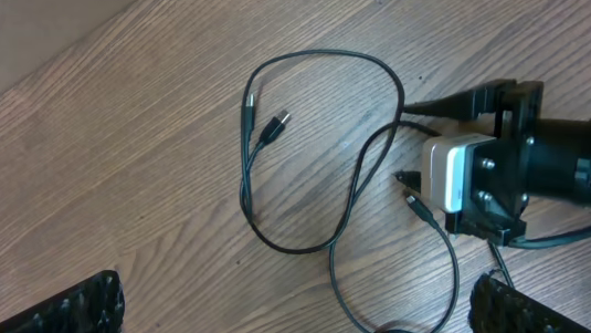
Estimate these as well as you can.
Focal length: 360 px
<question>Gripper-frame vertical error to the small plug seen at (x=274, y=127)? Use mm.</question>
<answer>down: 58 mm</answer>
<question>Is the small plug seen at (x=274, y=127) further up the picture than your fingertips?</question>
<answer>yes</answer>
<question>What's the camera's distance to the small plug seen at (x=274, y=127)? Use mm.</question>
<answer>376 mm</answer>
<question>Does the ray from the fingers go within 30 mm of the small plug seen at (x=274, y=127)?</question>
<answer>no</answer>
